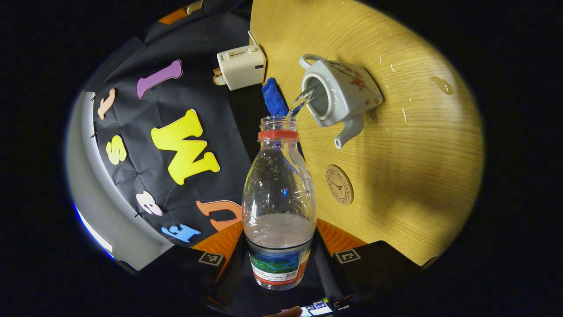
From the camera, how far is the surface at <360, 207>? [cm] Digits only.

19.9

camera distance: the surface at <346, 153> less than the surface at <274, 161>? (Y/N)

N

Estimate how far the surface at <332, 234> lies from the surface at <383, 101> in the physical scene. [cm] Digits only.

14.0

